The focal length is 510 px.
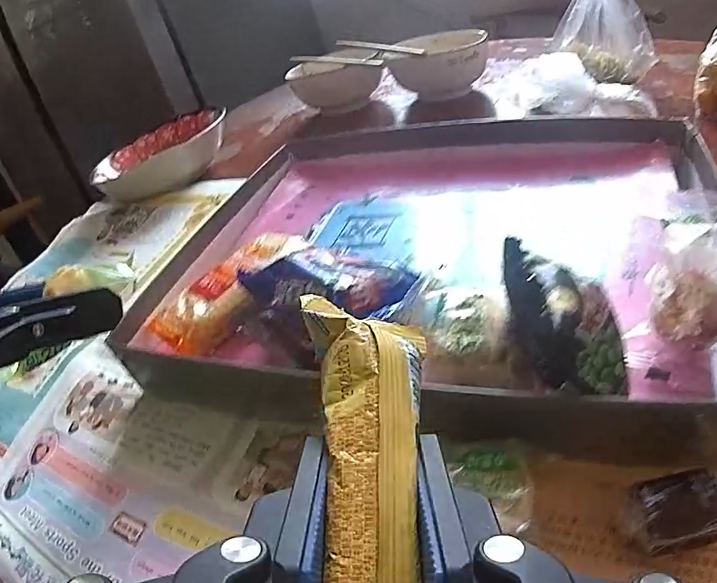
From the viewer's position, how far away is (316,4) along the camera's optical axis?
1.317 metres

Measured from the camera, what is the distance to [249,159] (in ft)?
1.725

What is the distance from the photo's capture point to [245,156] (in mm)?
539

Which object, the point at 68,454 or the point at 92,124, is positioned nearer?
the point at 68,454

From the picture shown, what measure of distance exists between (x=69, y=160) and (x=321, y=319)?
1.337 meters

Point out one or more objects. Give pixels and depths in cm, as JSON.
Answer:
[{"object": "green packet", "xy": [489, 466], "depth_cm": 15.7}, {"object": "long yellow snack bar", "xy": [372, 529], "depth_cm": 9.0}, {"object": "dark brown wrapped snack", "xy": [680, 508], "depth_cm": 12.1}]

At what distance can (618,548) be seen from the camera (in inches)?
5.50

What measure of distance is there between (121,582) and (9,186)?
1699 millimetres

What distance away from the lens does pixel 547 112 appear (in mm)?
391

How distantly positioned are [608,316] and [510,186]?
16.5cm

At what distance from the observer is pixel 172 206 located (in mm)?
477

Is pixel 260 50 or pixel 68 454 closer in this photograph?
pixel 68 454

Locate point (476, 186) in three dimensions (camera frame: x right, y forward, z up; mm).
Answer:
(76, 321, 69)

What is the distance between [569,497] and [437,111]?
1.378 feet

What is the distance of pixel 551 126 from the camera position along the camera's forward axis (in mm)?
316

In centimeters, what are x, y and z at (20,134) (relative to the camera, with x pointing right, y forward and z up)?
(-98.4, 120.4, 46.9)

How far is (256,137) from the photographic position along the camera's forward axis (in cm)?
58.6

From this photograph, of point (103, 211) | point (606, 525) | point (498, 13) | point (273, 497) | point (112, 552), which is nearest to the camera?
point (273, 497)
